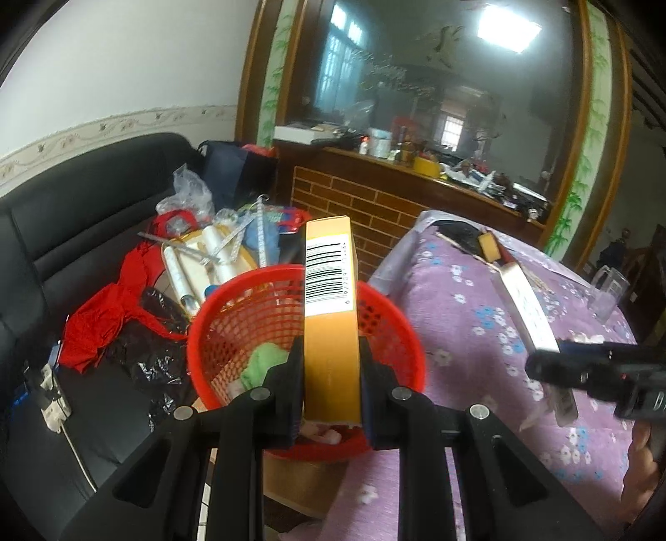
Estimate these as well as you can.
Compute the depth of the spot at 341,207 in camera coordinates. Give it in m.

1.029 metres

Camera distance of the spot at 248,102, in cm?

100.8 centimetres

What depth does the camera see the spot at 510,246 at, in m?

0.632 metres

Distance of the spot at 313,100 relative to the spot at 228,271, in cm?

97.2 centimetres

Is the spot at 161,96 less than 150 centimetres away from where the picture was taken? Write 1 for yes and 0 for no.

1

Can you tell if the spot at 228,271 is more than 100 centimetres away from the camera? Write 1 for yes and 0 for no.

0

